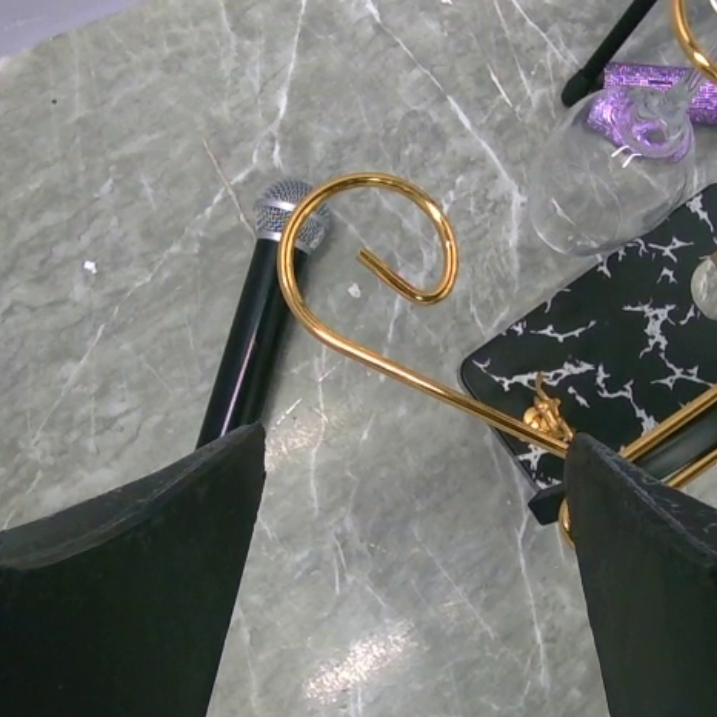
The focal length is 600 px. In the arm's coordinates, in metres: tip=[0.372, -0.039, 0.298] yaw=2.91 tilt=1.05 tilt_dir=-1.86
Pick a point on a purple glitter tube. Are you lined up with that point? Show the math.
Purple glitter tube: at (708, 108)
Going straight down, the gripper lands at: (389, 463)
Offset right in the picture ≈ 0.239 m
Offset up in the picture ≈ 0.274 m
Picture right, in the arm's axes = (cos(yaw), sin(yaw)) = (cos(2.91), sin(2.91)) = (-0.973, 0.230)
Picture up, in the arm's axes = (-sin(yaw), cos(yaw)) = (-0.230, -0.973)
Move = offset right × picture right + offset up × picture up = 0.239 × (-0.973, 0.230) + 0.274 × (-0.230, -0.973) = (-0.296, -0.212) m
New position = tip + move = (0.372, -0.039) + (-0.296, -0.212) = (0.076, -0.251) m
Distance to move = √((-0.296)² + (-0.212)²) = 0.364 m
Lined up (within 0.02 m)? 0.364 ≥ 0.02, so no
